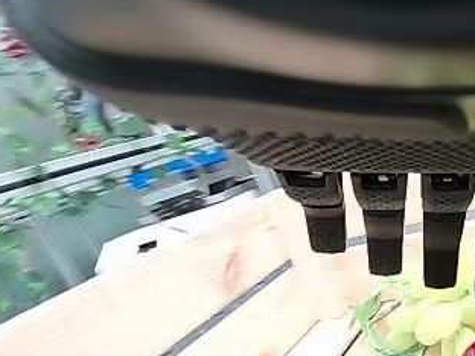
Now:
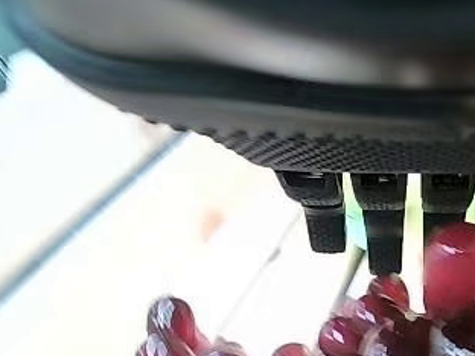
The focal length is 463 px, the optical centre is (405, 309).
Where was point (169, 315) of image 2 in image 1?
out of view
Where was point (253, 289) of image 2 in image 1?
out of view
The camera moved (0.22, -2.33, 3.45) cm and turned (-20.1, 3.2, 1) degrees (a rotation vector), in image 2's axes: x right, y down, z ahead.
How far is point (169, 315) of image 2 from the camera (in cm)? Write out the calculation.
In image 1: out of view, so can't triangulate
Depth ≈ 17.9 cm
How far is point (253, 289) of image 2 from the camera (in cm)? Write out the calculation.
In image 1: out of view, so can't triangulate
Depth ≈ 24.2 cm
